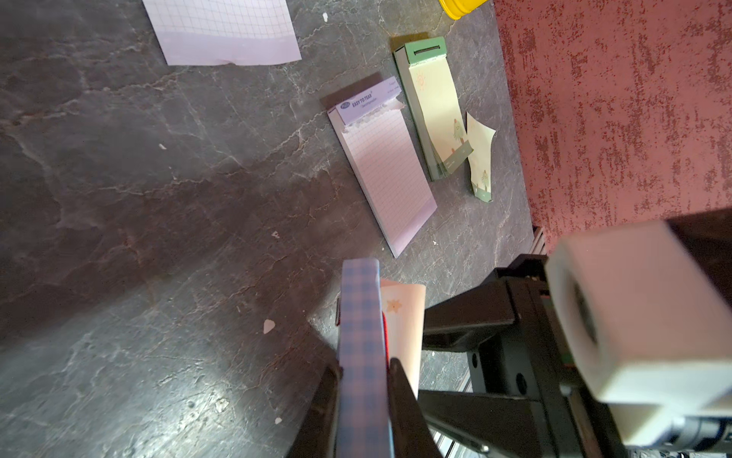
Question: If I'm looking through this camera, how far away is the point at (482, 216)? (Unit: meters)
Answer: 0.420

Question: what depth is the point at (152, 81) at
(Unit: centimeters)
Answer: 14.2

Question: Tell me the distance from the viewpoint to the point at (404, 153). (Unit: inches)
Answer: 10.9

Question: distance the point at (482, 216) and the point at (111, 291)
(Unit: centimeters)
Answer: 43.6

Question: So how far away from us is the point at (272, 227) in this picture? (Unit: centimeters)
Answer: 18.4

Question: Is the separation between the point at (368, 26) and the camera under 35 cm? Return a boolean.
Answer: true

